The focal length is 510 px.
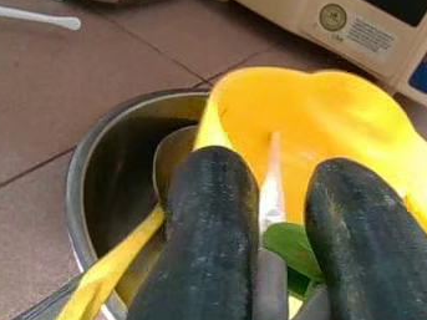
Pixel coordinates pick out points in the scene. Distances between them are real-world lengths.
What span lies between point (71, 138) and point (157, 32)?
0.13m

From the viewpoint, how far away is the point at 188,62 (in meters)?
0.31

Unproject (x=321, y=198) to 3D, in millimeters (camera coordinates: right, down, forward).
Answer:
(19, 7, 86)

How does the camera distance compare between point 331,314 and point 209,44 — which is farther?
point 209,44

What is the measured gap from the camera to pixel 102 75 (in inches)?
10.50

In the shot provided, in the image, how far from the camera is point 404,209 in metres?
0.08

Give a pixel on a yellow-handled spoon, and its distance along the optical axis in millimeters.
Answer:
(87, 299), 122 millimeters

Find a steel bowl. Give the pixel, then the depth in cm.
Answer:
[105, 180], 17.8 cm

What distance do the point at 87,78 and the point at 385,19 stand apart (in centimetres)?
19.8

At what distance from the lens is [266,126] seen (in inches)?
8.96

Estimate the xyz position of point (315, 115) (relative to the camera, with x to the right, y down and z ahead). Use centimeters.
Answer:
(4.6, -2.1, 22.3)

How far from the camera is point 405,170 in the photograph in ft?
0.67

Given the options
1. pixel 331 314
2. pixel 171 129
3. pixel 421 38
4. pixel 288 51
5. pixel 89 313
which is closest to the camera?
pixel 331 314

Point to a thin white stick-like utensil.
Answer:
(270, 180)

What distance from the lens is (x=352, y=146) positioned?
21.9 centimetres

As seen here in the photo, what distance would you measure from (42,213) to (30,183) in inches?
0.62

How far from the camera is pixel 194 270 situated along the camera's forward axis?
0.06 meters

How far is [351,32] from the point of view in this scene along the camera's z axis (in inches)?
13.32

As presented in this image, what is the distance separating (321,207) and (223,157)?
2.2 cm

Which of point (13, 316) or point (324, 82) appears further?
point (324, 82)
